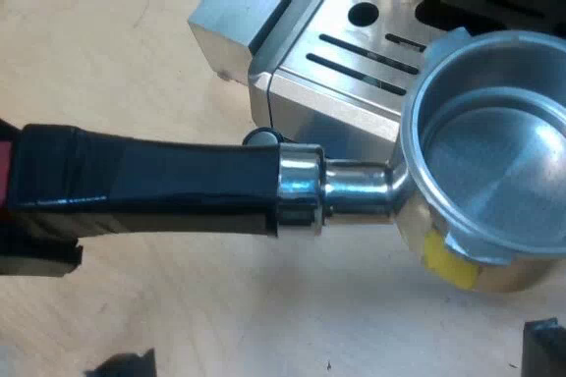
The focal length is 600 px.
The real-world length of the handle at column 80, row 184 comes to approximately 69 mm.
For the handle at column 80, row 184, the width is 24 mm.
